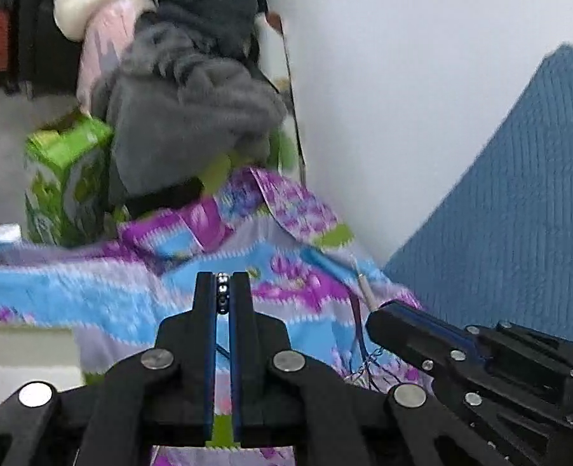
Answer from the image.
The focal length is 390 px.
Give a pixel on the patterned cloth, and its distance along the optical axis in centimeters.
x=130, y=292, 46.7 centimetres
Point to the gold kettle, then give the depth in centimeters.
The camera can't see the gold kettle from here.
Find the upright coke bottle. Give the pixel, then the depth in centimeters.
I'd need a view that shows the upright coke bottle, and this one doesn't.
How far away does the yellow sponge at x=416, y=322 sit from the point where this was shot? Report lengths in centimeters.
I can't answer that: there isn't a yellow sponge in the photo.
